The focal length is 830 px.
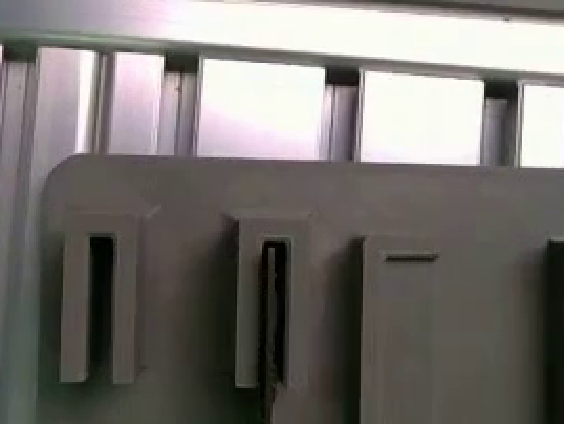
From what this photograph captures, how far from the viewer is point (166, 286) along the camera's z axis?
193 millimetres

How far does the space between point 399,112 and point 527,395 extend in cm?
7.4

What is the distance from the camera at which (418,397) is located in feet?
0.62

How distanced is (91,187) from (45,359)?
0.136 feet

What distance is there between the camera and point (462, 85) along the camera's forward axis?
0.686 feet

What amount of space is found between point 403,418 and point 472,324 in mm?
29

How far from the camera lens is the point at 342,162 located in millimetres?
199

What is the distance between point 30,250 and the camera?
0.637ft

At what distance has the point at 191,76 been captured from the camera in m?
0.20

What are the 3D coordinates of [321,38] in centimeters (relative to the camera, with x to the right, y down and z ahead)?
(0.9, -4.2, 20.5)

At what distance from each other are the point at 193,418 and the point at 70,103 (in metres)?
0.08

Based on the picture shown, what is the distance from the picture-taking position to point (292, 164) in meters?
0.20

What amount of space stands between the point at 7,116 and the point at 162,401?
0.254ft

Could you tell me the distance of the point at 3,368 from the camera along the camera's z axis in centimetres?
19.2

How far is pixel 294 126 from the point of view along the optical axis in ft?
0.67

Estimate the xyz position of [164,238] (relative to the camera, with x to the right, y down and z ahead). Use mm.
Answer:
(-28, 6, 193)

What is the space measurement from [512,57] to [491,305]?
0.201 ft

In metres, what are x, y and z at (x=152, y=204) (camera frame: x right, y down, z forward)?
(-0.031, -0.002, 0.193)
